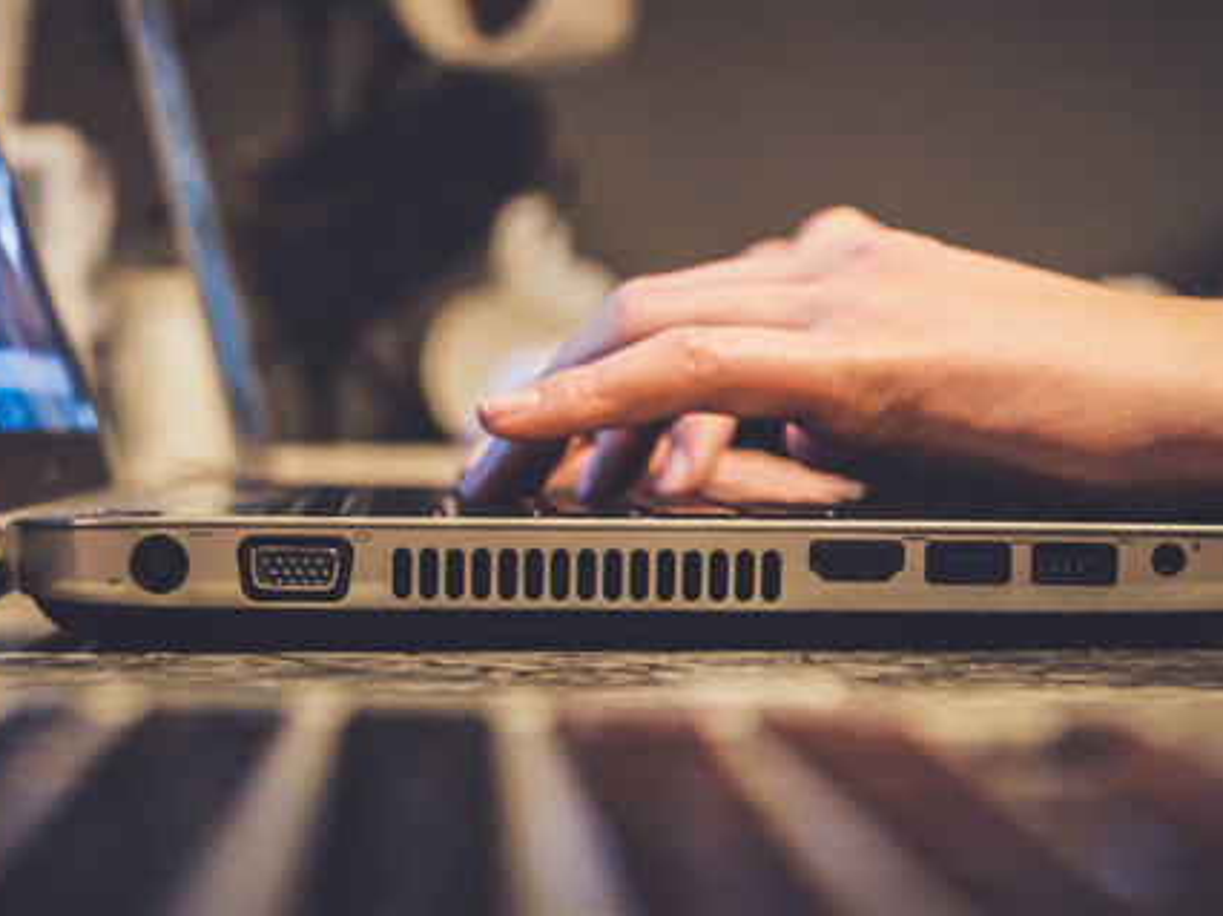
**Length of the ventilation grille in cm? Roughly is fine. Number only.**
5

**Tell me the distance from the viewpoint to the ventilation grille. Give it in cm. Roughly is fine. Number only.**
23

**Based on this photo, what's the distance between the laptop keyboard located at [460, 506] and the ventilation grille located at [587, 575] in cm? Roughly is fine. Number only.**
6

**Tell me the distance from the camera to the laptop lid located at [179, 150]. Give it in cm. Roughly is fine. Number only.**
62

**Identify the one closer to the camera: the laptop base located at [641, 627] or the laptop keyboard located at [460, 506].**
laptop base

